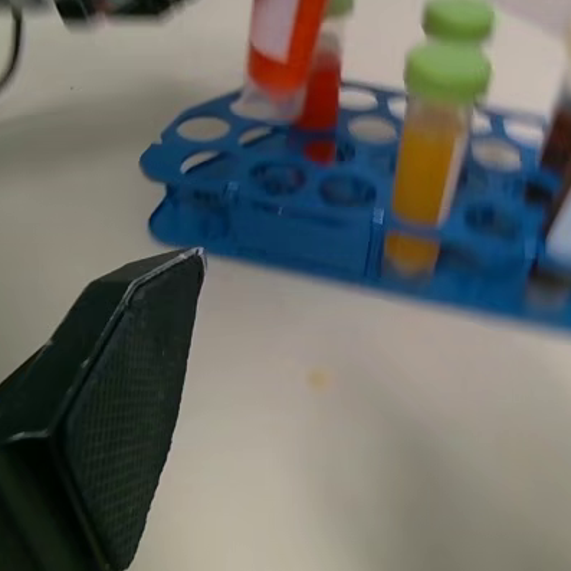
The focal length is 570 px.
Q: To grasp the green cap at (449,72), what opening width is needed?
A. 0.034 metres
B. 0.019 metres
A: A
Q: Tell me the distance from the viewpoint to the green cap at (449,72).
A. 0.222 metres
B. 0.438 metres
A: A
